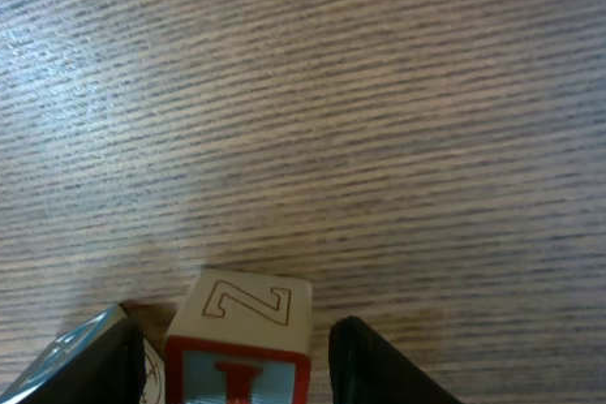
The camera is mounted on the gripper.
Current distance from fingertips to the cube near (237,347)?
1.3 centimeters
